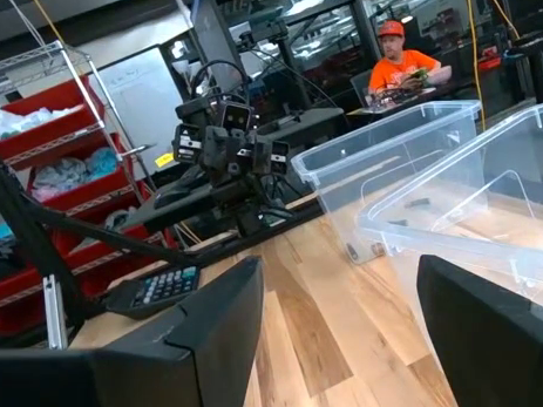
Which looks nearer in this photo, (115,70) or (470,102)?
(470,102)

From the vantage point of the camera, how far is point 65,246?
7.751ft

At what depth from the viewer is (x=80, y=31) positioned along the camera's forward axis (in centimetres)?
327.6

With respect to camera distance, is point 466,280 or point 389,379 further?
point 389,379

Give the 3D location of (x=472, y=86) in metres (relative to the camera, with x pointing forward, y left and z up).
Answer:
(2.354, -1.302, 0.763)

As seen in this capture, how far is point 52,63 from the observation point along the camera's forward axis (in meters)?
2.54

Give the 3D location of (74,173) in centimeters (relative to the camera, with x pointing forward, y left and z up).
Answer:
(249.0, 121.9, 18.9)

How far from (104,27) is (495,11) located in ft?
10.78

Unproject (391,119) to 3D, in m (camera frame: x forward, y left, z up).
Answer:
(0.627, -0.203, 0.142)

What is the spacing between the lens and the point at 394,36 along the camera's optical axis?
2.51 metres

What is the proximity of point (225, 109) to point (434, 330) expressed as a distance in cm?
56.9

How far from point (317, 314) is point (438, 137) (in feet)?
0.88

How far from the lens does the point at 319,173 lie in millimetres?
470

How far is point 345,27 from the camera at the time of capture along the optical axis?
3.61 metres

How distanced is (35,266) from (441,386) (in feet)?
2.37

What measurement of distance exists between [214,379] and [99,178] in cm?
253.5

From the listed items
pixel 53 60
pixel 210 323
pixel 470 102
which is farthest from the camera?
pixel 53 60

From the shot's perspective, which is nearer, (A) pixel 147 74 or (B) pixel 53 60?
(B) pixel 53 60

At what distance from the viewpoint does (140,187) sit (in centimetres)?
255.9

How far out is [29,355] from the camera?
0.124ft

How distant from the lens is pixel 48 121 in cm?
235.9

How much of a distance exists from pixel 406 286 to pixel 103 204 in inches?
95.61

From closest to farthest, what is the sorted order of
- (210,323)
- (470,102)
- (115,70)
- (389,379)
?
(210,323), (389,379), (470,102), (115,70)
